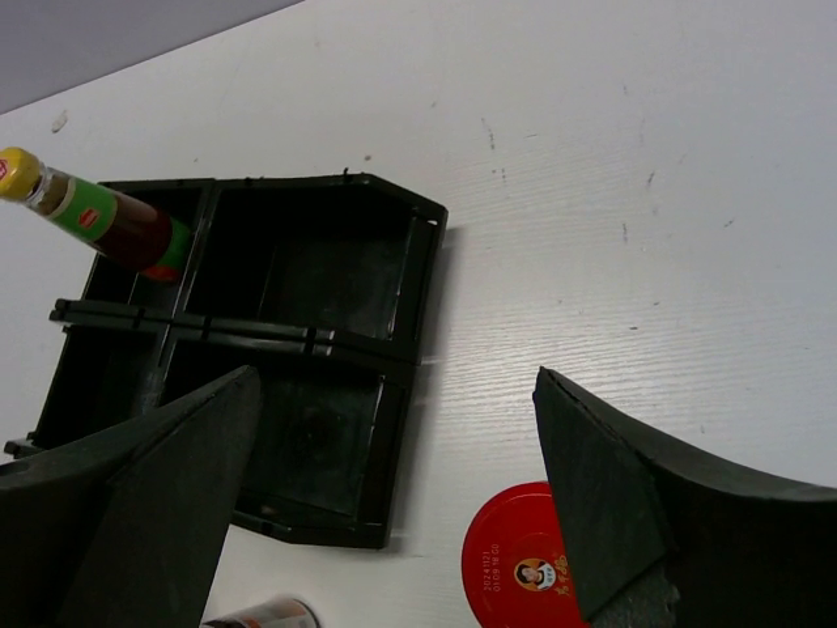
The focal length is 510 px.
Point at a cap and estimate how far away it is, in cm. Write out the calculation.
Position in the image: (18, 164)
Edges: (20, 148), (20, 200)
Apparent size = 200 - 148 = 52 px
True size ≈ 3.1 cm
Depth = focal length × true size / apparent size = 510 × 3.1 / 52 = 30.4 cm
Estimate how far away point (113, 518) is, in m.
0.08
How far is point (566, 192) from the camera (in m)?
0.38
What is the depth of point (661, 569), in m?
0.07
